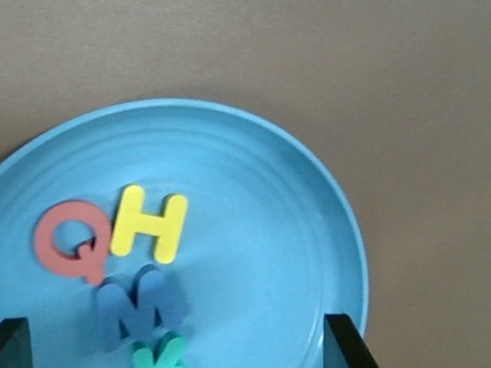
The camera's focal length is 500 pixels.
Relative to the gripper, is the blue plate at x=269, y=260 on the left?
Nope
What distance along the pointing axis separates the jaws from the blue plate, in inches? Roughly is fine. Leave out the unit.
3
